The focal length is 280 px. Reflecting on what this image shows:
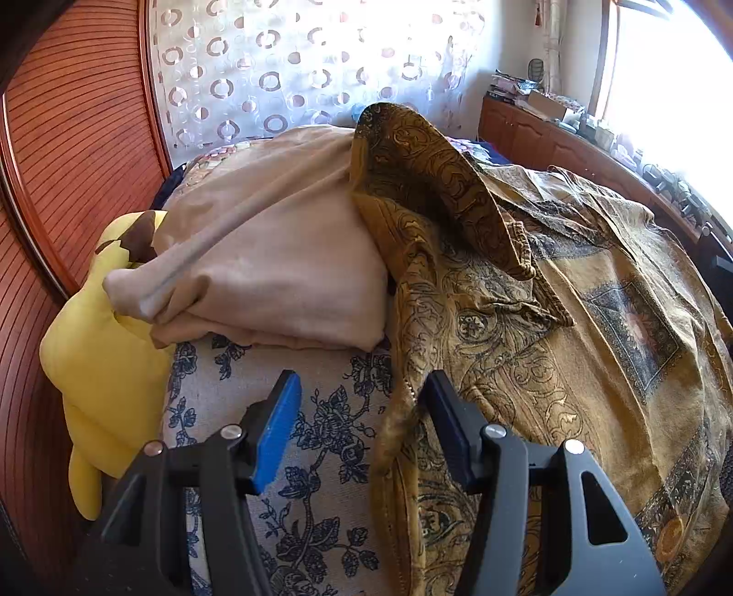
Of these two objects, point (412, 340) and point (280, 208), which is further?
point (280, 208)

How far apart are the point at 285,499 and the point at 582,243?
0.30 meters

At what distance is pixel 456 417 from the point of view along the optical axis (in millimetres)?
77

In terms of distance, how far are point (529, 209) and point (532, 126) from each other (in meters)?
1.74

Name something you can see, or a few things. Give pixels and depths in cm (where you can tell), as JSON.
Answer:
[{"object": "ribbed wood wall", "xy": [69, 138]}, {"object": "yellow plush toy", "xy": [101, 358]}, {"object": "folded beige cloth", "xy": [275, 257], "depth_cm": 12.9}, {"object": "golden-brown patterned shirt", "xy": [573, 330], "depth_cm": 14.3}, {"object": "wooden sideboard", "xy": [550, 133], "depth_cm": 116.8}]

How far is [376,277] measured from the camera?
0.14m

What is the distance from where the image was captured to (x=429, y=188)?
14.5 centimetres

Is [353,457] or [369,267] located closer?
[353,457]

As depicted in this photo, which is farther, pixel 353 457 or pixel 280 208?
pixel 280 208

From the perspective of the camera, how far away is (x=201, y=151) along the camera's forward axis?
1.48m

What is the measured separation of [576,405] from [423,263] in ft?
0.37

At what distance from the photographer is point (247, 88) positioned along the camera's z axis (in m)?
1.25

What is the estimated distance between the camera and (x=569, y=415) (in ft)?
0.35

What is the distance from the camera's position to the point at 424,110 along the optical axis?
1613 mm

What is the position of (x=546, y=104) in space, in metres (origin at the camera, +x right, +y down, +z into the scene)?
(1.129, -1.239, 1.134)

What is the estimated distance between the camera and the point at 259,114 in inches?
55.95

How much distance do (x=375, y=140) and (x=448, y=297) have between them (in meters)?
0.10

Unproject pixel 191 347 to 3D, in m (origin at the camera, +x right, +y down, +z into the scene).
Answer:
(-0.092, 0.023, 0.128)
